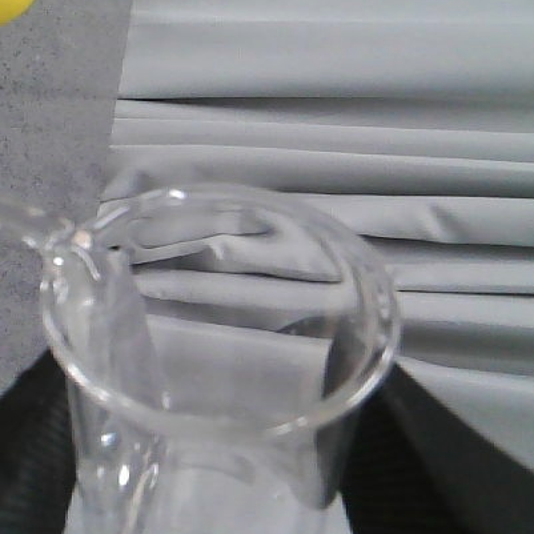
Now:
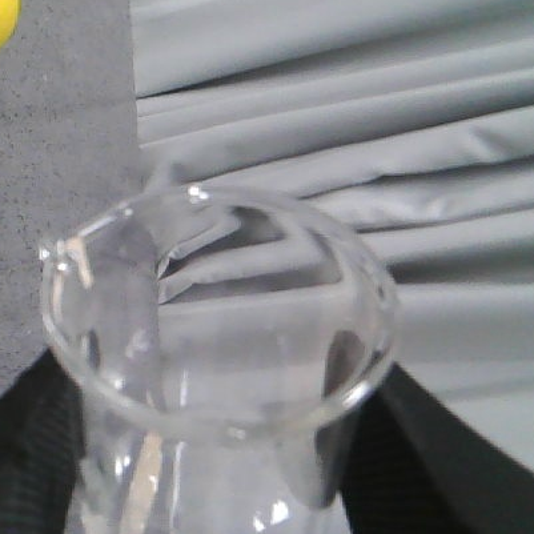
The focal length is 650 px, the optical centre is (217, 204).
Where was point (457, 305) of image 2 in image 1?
hidden
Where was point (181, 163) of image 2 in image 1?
[148, 173]
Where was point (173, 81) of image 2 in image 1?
[158, 91]
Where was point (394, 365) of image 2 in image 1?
on the gripper
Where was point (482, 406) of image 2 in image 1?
hidden
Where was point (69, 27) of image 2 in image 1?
[71, 13]
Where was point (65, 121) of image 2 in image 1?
[46, 105]
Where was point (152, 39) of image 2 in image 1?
[146, 44]
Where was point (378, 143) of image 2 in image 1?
[342, 198]
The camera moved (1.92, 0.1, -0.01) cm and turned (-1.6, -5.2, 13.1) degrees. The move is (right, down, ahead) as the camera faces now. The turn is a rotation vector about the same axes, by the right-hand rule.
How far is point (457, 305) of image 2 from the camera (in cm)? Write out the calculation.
Match in image 1: hidden, so can't triangulate
Estimated depth ≈ 59.7 cm
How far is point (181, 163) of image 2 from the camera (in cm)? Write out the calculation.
Match in image 1: (148, 173)
Lens distortion: small
Without the rotation = (148, 173) rotated by (1.6, 5.2, -13.1) degrees = (199, 165)
Shift in x = 199 − 181 = 18 px
Pixels from centre = 199 − 217 = -18 px
Depth = (focal length × move right − pixels from centre × move ahead) ÷ shift = (650 × 1.92 − (-18) × (-0.01)) ÷ 18 = (1248 − 0.18) ÷ 18 = 1247.82 ÷ 18 = 69.3 cm
